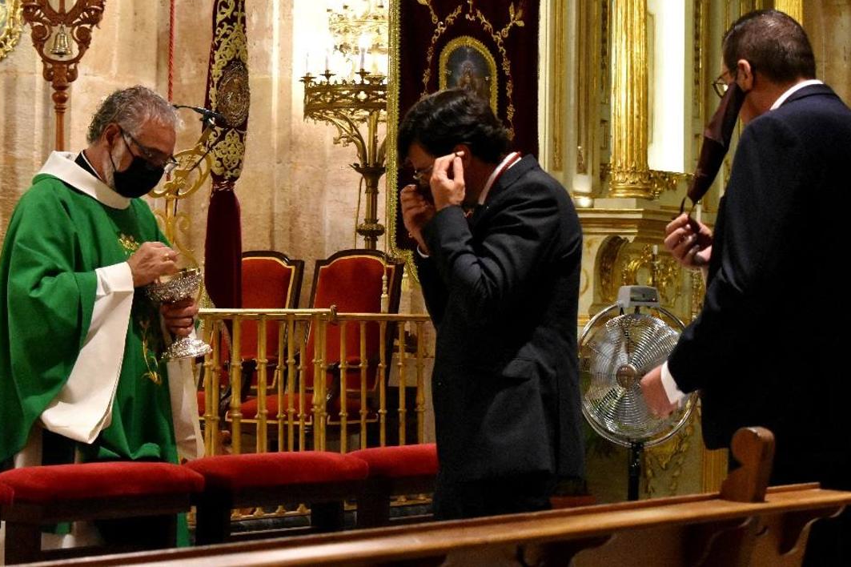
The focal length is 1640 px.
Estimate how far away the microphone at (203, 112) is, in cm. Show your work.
Opposite edges: (173, 105), (228, 123)
Real size across the line of sight ≈ 25.9 cm
Apparent size = sqrt((228 - 173)^2 + (123 - 105)^2) = 58 px
Distance from the camera = focal length * real size / apparent size = 1640 * 25.9 / 58 = 732.3 cm
